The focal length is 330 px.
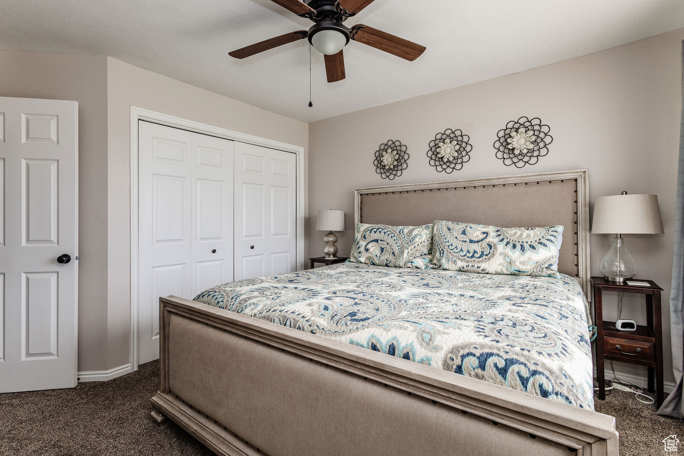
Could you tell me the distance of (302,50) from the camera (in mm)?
2441

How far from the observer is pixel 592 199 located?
2.47 m

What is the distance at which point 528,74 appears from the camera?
2738 mm

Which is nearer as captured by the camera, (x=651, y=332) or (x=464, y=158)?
(x=651, y=332)

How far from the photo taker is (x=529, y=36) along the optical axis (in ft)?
7.41

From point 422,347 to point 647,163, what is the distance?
93.5 inches

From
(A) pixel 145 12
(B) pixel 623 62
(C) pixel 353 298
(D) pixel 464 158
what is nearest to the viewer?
(C) pixel 353 298

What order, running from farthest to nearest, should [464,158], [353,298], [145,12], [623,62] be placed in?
[464,158]
[623,62]
[145,12]
[353,298]

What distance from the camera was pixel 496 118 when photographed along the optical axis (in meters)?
2.89

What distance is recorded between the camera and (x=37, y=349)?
228 centimetres

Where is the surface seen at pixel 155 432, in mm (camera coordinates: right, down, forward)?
(-1007, 1101, 1791)

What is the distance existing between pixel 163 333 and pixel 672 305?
2.91 metres

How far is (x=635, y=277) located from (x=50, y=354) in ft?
13.5

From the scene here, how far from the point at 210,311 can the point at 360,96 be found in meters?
2.59

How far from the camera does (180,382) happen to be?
1713 millimetres

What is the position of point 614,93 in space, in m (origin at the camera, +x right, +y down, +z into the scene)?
(1.97, -0.97, 2.40)

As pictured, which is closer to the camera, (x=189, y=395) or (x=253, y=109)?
(x=189, y=395)

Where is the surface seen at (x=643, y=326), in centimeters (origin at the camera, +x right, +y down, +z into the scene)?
(206, 67, 227)

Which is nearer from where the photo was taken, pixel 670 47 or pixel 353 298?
pixel 353 298

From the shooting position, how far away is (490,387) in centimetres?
82

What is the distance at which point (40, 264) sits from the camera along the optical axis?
7.46 feet

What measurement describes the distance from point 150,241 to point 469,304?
2523mm

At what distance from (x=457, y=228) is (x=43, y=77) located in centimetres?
325
